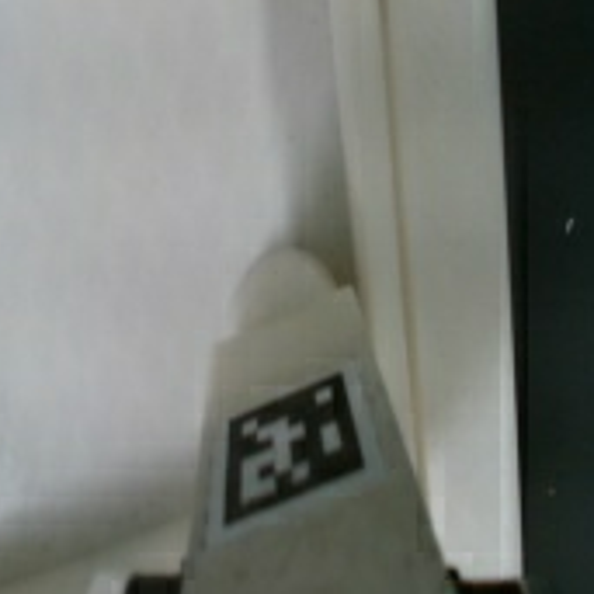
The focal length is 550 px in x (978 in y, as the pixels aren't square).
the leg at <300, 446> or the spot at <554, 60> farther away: the spot at <554, 60>
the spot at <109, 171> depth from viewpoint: 13.2 centimetres
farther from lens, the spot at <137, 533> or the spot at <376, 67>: the spot at <137, 533>
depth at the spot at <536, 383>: 15.3 centimetres
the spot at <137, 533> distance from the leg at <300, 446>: 8.2 centimetres
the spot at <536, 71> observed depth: 13.9 centimetres
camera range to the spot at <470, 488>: 12.4 centimetres
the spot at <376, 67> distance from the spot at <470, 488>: 5.7 centimetres
